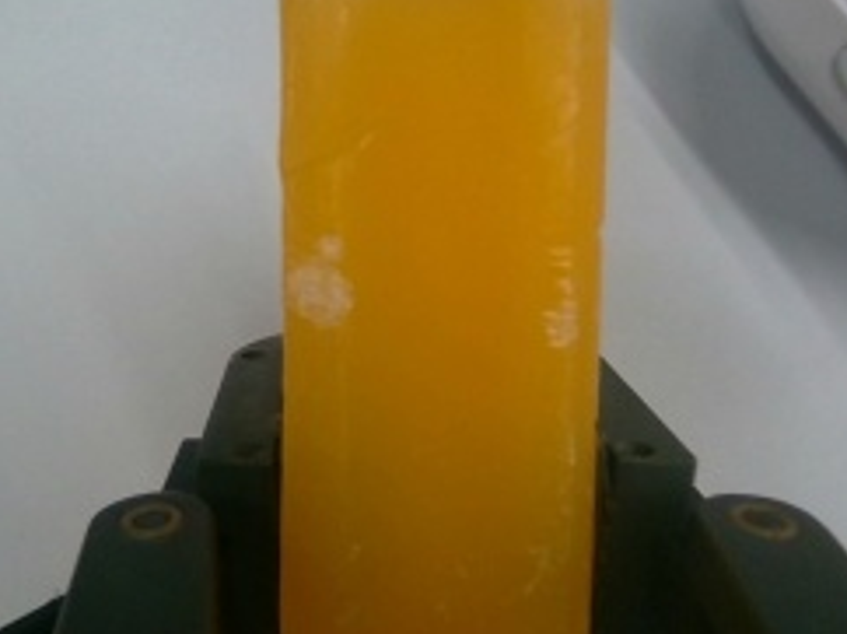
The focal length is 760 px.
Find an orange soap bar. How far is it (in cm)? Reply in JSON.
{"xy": [446, 57], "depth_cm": 7.0}
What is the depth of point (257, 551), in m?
0.08
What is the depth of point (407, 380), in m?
0.07
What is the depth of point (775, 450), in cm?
19.0
